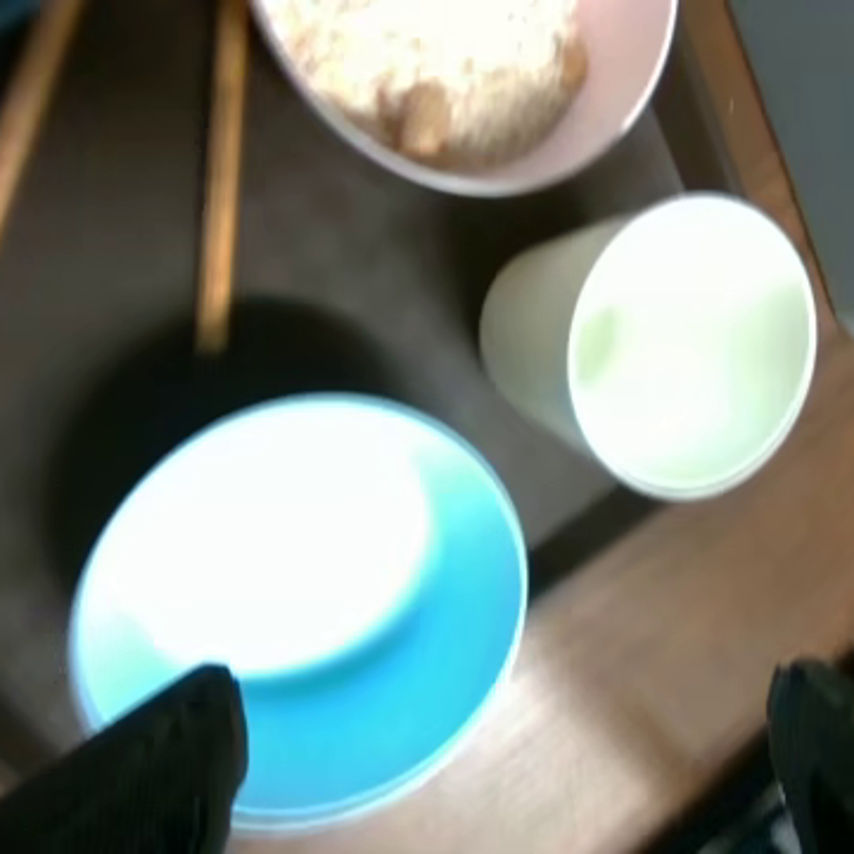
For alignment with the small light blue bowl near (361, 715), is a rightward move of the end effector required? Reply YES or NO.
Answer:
NO.
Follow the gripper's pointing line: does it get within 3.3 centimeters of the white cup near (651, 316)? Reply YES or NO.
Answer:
NO.
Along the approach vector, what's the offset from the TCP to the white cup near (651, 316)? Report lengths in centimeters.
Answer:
17.7 centimeters.
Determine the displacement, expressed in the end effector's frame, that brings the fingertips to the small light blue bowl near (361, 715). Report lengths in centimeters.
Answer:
Left by 4.3 centimeters / down by 11.5 centimeters / forward by 10.6 centimeters.
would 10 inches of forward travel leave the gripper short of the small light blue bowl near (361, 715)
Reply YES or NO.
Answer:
NO.
